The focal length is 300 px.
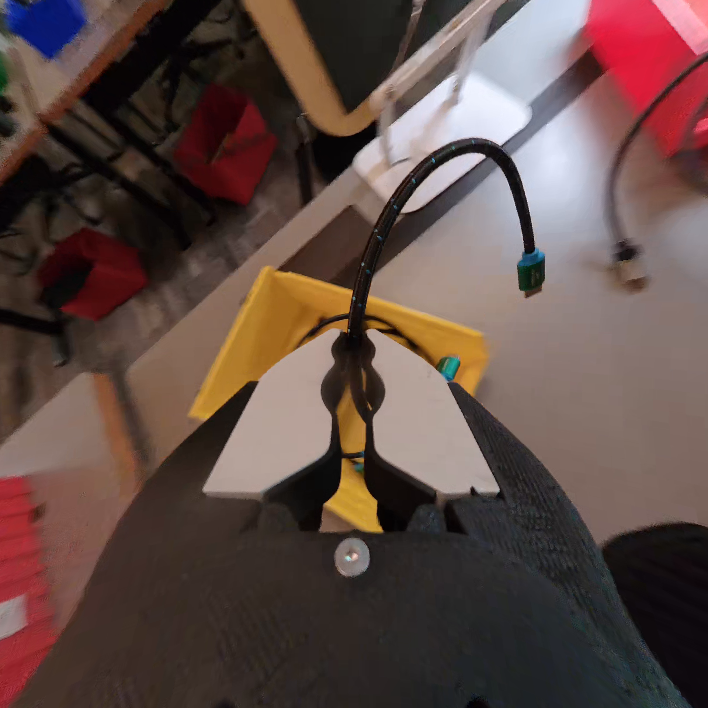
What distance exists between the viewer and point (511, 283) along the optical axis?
0.38 meters

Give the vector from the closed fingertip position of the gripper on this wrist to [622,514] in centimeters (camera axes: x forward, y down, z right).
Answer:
(15.4, 17.0, 27.0)

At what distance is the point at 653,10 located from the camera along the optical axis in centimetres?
31.4

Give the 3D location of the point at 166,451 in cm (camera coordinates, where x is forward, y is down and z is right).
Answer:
(49.5, 16.3, -31.3)

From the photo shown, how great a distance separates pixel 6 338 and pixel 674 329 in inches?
128.43

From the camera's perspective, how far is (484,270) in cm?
39.9

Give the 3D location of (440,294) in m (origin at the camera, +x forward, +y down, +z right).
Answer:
(0.412, -0.083, 0.119)

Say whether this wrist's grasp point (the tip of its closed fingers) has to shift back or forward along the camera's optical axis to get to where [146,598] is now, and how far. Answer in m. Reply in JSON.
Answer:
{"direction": "back", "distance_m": 0.099}

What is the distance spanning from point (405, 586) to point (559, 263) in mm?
436

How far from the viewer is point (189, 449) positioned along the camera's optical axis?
2.86 inches

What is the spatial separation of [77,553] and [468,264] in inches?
27.07

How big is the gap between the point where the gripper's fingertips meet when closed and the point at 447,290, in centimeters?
30.6

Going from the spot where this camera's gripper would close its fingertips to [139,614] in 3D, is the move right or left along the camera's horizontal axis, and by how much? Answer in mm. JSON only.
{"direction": "left", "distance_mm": 31}

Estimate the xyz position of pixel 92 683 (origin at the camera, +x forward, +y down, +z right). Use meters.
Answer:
(0.038, 0.042, -0.033)

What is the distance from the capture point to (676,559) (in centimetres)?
26.5

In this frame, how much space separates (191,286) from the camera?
160.7 centimetres

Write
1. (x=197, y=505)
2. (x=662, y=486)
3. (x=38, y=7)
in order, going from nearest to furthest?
(x=197, y=505) → (x=662, y=486) → (x=38, y=7)

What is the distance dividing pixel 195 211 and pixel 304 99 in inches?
70.26

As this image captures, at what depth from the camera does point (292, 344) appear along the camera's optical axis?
1.534 feet

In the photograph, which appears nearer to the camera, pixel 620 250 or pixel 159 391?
pixel 620 250

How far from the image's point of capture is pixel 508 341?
1.213 ft

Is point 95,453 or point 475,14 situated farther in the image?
point 95,453

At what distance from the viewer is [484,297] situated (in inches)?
15.41

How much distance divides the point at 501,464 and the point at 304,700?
0.06 meters

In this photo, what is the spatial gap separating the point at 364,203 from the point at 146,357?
0.49 metres

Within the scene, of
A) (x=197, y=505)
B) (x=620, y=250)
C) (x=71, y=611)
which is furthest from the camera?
(x=71, y=611)
